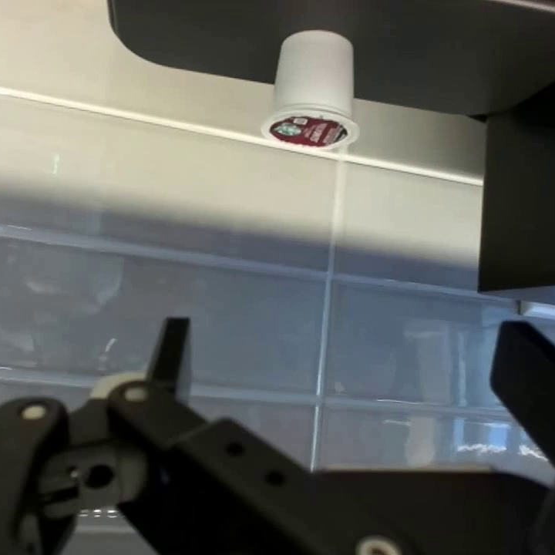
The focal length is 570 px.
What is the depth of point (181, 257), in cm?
45.3
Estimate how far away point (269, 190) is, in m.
0.48
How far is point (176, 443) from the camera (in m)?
0.09
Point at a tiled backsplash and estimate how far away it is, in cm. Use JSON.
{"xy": [45, 308], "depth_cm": 42.2}
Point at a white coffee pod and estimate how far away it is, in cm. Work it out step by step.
Location: (314, 85)
Opposite edges: (306, 147), (332, 32)
Apparent size = √((332 − 306)² + (147 − 32)²) = 118 px
True size ≈ 5.9 cm
Depth = focal length × true size / apparent size = 570 × 5.9 / 118 = 28.5 cm
